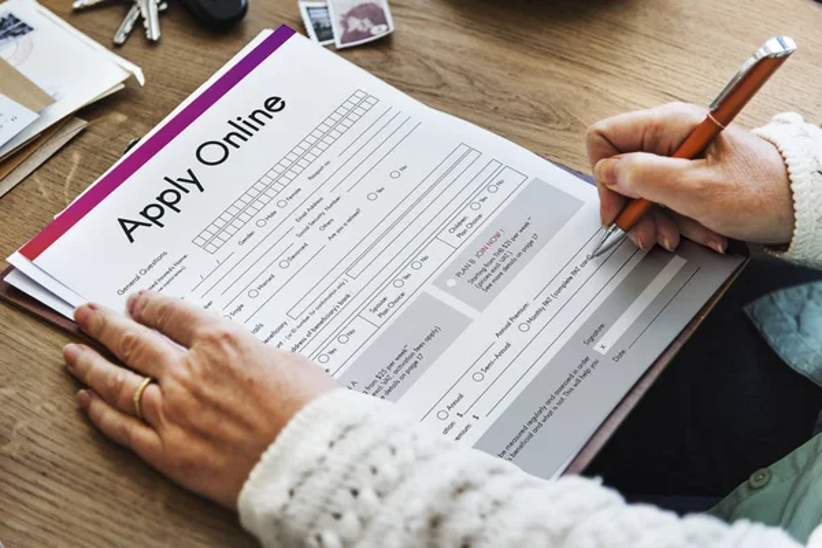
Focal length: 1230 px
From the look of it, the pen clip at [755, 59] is 54 centimetres from the camera.
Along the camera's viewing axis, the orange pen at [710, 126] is 57 centimetres out.
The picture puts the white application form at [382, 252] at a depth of 59 centimetres.
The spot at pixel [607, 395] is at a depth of 56 centimetres.
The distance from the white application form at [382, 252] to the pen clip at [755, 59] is 19 centimetres.
